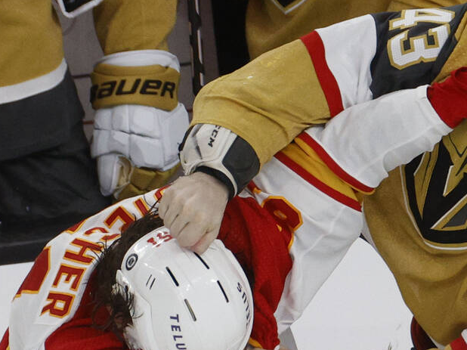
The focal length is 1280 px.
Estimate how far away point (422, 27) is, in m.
2.282
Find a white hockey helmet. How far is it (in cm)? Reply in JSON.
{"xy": [184, 306], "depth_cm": 207.0}
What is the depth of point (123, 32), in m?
2.939
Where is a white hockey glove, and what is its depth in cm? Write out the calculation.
Pixel: (137, 120)
Opposite edges: (131, 195), (140, 51)
Apparent size = √((140 − 131)² + (195 − 51)²) = 144 px
Real size ≈ 33.3 cm
Distance = focal length × real size ÷ apparent size = 1280 × 33.3 ÷ 144 = 296.0 cm
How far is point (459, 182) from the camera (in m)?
2.293
